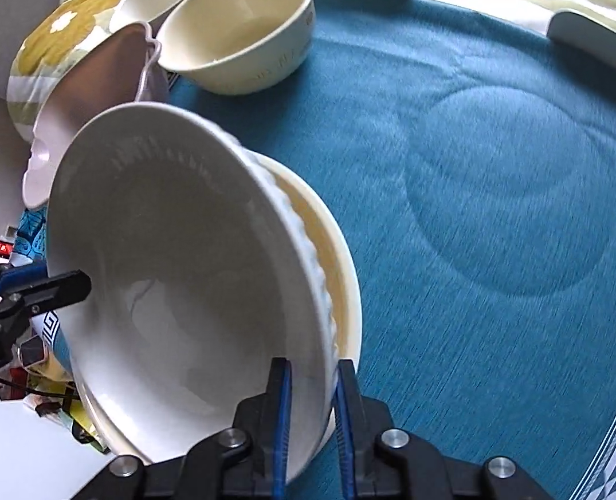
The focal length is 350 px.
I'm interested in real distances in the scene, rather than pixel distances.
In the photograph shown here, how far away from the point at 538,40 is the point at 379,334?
9.35 inches

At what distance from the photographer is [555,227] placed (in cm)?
16.0

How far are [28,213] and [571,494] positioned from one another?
0.503 metres

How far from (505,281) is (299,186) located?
0.116 m

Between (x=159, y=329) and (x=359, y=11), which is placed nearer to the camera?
(x=159, y=329)

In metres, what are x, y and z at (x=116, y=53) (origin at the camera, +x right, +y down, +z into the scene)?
(-0.167, -0.178, 0.242)

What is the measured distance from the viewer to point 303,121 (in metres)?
0.220

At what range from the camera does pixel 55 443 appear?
0.902 meters

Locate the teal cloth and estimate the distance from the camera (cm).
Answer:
[507,177], 17.4 cm

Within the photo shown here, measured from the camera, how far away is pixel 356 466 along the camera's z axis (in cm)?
6.6

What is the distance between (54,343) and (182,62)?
0.256 meters

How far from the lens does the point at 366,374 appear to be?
0.566 feet

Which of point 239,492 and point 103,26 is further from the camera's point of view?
point 103,26

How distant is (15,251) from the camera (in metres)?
0.276

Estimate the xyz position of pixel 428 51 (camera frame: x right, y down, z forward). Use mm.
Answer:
(83, -140, 207)

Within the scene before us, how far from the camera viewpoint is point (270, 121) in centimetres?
22.8

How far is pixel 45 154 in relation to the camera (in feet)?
0.810

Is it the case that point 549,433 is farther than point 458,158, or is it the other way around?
point 458,158
